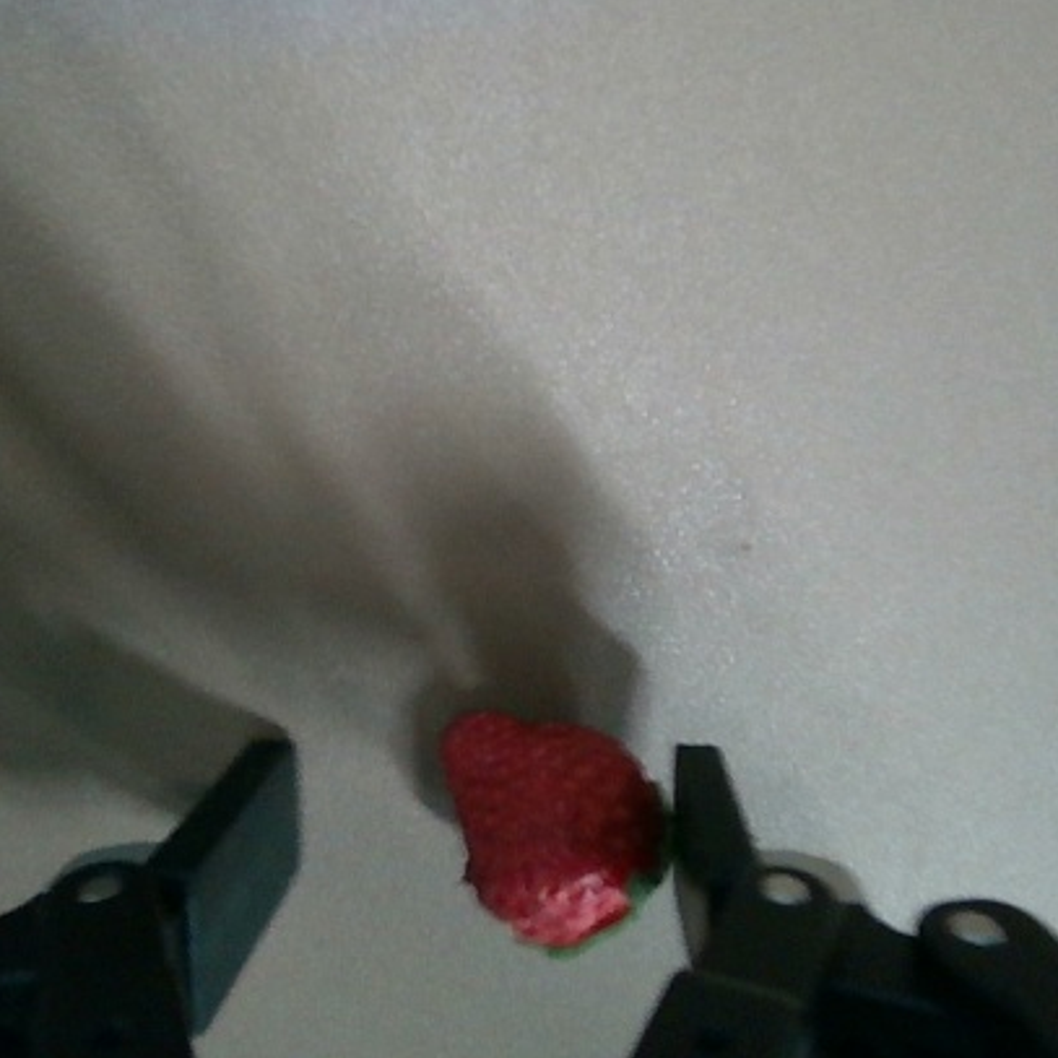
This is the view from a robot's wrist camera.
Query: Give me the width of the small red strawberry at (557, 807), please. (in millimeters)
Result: 28
